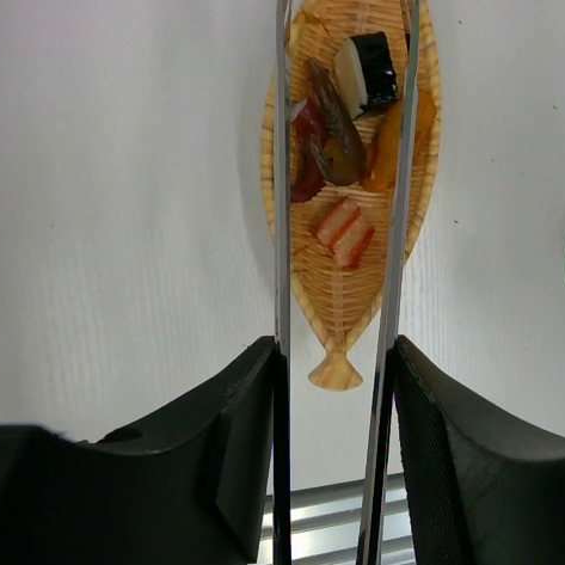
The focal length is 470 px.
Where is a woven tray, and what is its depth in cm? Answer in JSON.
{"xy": [341, 301], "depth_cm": 28.9}
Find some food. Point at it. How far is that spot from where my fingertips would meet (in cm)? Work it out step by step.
Where the fingertips would meet: pixel (332, 347), depth ≈ 14.9 cm
Food: pixel (364, 71), depth ≈ 25.5 cm
Ahead = object depth − fingertip depth = 25.5 − 14.9 = 10.6 cm
Right of the fingertips ≈ 1.8 cm
Down from the fingertips ≈ -13.8 cm
Total distance = √(ahead² + right² + down²) = √(10.6² + 1.8² + (-13.8)²) = 17.5 cm
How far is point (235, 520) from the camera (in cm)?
8.9
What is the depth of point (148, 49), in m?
0.28
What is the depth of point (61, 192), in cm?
28.3
